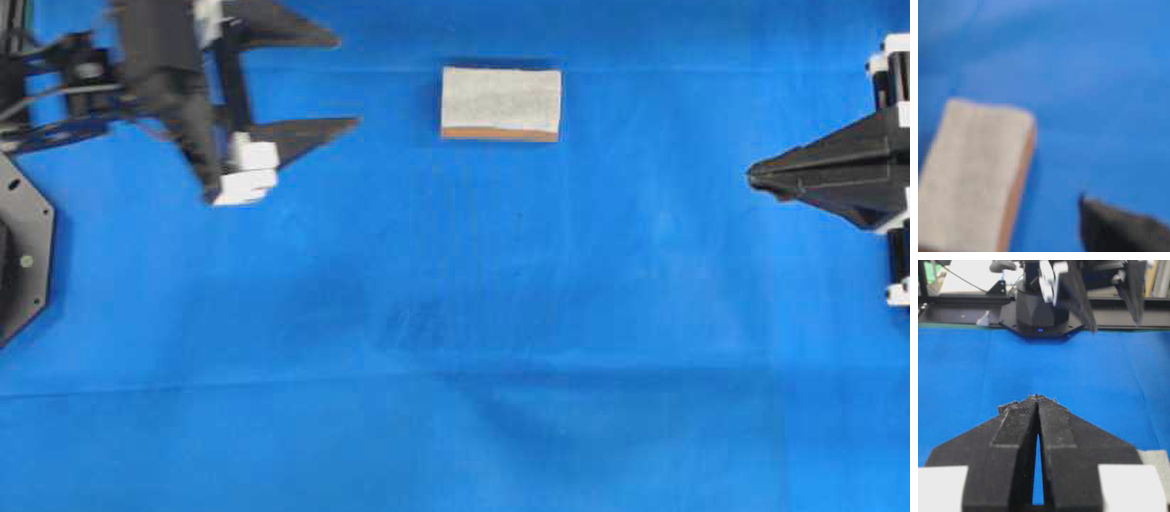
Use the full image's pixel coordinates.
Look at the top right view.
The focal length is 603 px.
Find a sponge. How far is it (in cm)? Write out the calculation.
Position in the image: (969, 189)
Edges: (918, 175), (1021, 201)
Span in the image = √((1021 - 918)² + (201 - 175)²) = 106 px
Actual span ≈ 6.3 cm
Distance = focal length × actual span / span in the image = 603 × 6.3 / 106 = 35.8 cm
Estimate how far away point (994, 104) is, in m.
0.417
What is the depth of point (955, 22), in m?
0.472
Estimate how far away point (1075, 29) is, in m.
0.451
